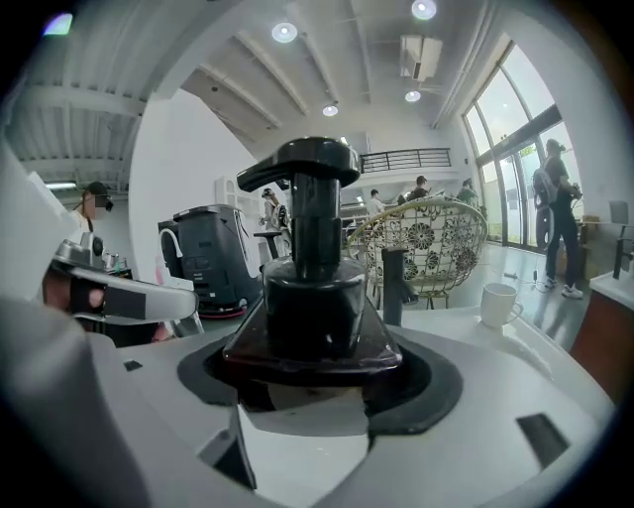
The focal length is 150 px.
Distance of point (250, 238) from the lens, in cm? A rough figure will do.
163 centimeters

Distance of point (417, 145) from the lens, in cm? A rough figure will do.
399 centimeters

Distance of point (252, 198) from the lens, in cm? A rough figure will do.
299 centimeters

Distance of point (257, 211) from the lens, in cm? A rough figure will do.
310 centimeters

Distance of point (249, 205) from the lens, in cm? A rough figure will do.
288 centimeters

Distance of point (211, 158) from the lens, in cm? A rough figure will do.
218 centimeters

